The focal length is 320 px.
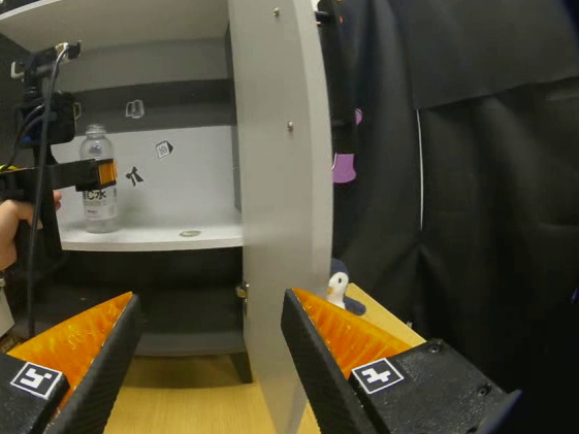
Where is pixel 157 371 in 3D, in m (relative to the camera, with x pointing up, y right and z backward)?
(-0.355, -0.227, -0.497)

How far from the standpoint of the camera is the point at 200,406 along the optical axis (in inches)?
16.15

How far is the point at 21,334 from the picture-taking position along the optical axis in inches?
15.45

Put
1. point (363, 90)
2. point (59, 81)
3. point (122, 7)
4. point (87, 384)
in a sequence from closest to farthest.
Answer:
point (87, 384) → point (122, 7) → point (59, 81) → point (363, 90)

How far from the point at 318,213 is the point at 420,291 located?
119.4cm

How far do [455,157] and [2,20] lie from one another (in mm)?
1296

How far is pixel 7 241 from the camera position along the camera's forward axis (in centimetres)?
22.5

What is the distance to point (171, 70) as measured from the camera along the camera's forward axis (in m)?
0.61

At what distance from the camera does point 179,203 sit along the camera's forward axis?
70.1cm

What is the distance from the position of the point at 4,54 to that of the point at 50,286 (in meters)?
0.62

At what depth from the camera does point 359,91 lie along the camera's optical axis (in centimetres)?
99.0

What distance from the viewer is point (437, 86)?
35.24 inches

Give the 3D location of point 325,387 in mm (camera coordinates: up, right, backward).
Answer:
(-66, 18, -91)

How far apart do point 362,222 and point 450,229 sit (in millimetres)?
352

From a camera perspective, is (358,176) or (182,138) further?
(358,176)

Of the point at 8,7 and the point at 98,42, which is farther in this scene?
the point at 98,42

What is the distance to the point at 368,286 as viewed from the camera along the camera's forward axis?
1198mm

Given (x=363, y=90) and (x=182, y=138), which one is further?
(x=363, y=90)

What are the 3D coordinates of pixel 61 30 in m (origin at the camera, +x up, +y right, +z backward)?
(0.432, -0.429, -0.385)

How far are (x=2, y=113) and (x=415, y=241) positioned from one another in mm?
1377

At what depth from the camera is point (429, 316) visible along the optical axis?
3.704 ft

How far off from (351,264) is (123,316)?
3.576 feet

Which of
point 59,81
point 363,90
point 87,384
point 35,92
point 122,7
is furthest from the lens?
point 363,90
